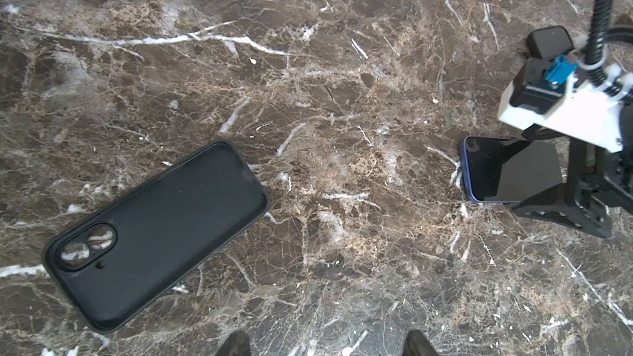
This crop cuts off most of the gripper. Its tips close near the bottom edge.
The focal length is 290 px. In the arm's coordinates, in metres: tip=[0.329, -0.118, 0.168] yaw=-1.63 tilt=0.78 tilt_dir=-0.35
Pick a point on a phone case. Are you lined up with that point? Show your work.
Phone case: pixel (155, 233)
Going straight down, the gripper lands at: (268, 303)
Error right in the image ≈ -0.090 m
Error up in the image ≈ 0.051 m
Image right, in the arm's axes = (cos(yaw), sin(yaw)) = (cos(-1.63), sin(-1.63)) = (-0.059, -0.998)
Image up, in the arm's axes = (-sin(yaw), cos(yaw)) = (0.998, -0.059)
Move = error right × image right + error up × image up = -0.090 × (-0.059, -0.998) + 0.051 × (0.998, -0.059) = (0.056, 0.087) m
Goal = tip + move = (0.329, -0.118) + (0.056, 0.087) = (0.385, -0.031) m
Distance to move = √(0.056² + 0.087²) = 0.103 m
Lined up (within 0.02 m)? 0.103 ≥ 0.02, so no
